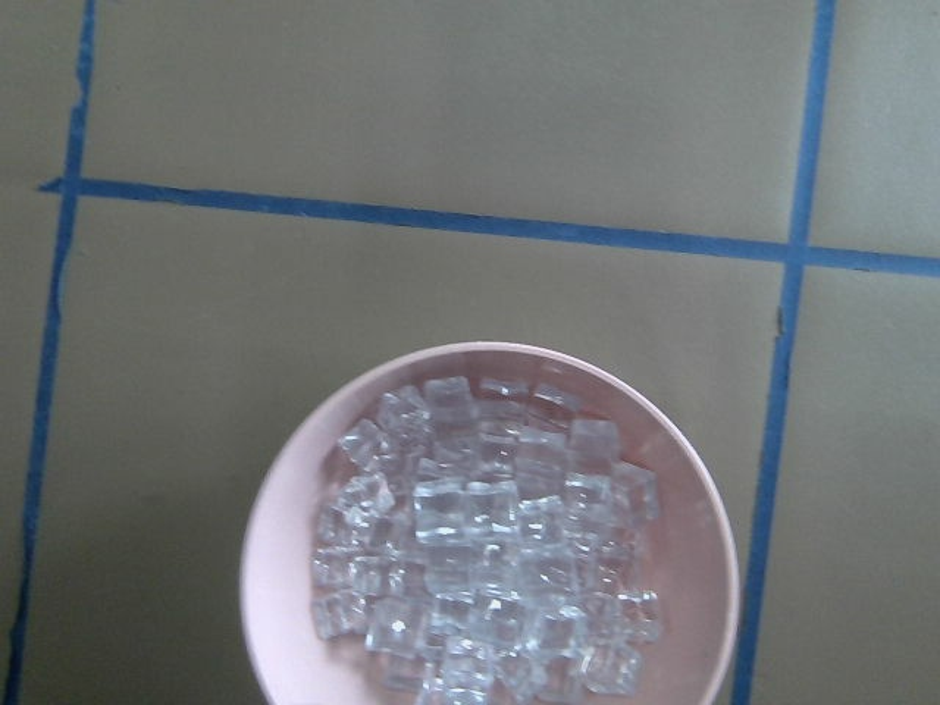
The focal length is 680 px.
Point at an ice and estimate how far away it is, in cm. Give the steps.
Location: (341, 610)
Edge pixels: (313, 618), (365, 610)
Size in the image = √((365 − 313)² + (618 − 610)²) = 53 px
Physical size ≈ 2.5 cm
Depth = focal length × physical size / size in the image = 680 × 2.5 / 53 = 32.1 cm
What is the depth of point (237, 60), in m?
0.382
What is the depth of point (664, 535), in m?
0.326
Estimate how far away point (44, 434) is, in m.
0.389
